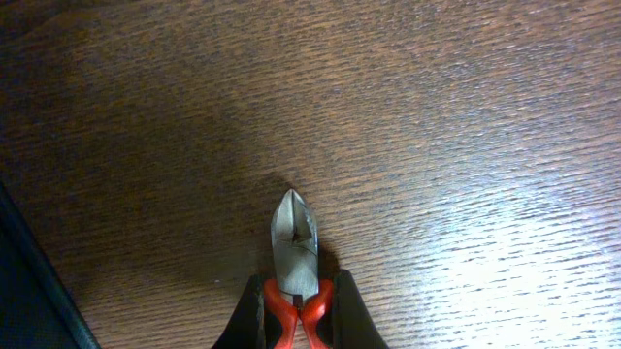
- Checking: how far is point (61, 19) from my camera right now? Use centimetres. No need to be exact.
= 8
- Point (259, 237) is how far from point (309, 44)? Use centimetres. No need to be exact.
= 6
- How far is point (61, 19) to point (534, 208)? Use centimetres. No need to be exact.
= 14
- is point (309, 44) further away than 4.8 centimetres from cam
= yes
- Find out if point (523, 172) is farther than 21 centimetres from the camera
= no
